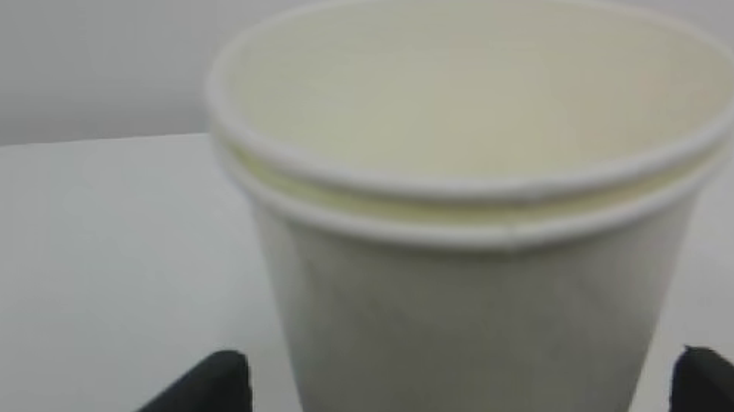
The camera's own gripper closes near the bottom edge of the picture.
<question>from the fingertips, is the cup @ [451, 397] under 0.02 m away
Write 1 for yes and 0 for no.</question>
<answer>0</answer>
